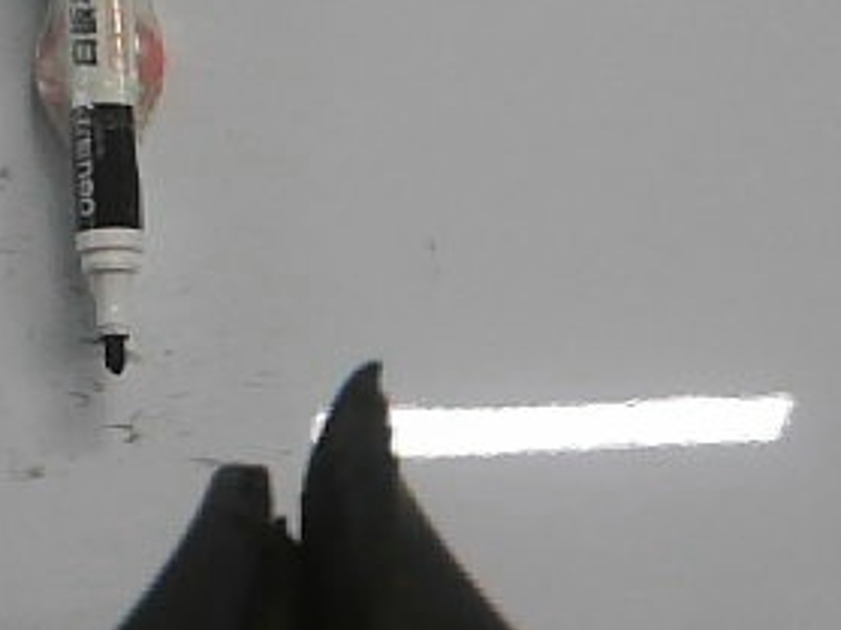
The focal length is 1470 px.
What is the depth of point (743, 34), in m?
0.362
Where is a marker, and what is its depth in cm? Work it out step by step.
Position in the image: (100, 55)
Endpoints: (37, 67), (161, 67)
Span in pixels = 161 − 37 = 124 px
True span ≈ 2.8 cm
Distance = focal length × true span ÷ span in pixels = 1470 × 2.8 ÷ 124 = 33.2 cm
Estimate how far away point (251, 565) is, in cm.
10.4
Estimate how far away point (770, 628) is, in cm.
33.3
